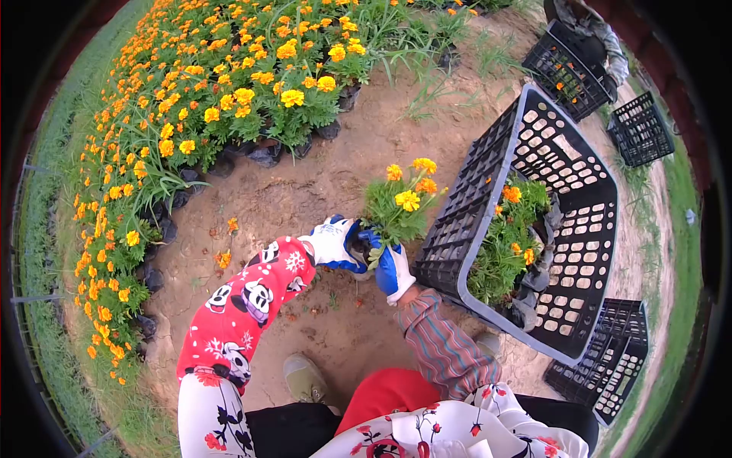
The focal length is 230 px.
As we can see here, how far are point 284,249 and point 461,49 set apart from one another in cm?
88.9

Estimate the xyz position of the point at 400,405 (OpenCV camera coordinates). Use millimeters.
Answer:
(67, 287, 336)

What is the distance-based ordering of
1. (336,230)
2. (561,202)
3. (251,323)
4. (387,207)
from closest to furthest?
(251,323)
(387,207)
(336,230)
(561,202)

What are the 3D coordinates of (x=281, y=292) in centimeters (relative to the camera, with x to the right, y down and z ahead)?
(-11.5, 7.2, 31.7)

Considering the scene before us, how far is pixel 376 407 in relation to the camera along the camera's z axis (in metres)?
0.326

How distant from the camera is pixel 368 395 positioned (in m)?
0.353

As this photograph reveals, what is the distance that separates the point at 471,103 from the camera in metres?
0.556

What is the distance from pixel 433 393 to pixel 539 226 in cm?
47.0

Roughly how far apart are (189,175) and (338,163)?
1.385ft

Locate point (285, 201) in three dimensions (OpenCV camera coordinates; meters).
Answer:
(-0.187, -0.100, 0.545)

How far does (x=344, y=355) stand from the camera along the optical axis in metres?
0.513

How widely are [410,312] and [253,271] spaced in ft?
0.803

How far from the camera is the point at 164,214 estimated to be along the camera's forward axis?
1.584 ft

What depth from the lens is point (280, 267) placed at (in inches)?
12.67

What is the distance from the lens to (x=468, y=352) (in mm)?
304

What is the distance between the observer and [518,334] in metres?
0.249

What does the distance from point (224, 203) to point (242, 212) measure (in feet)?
0.225

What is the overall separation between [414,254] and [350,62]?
1.467ft

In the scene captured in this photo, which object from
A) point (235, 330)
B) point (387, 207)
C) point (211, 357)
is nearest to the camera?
point (211, 357)

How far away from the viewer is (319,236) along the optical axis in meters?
0.390

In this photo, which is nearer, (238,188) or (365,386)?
(365,386)

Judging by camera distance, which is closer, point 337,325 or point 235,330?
point 235,330

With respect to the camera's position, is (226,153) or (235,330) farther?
(226,153)
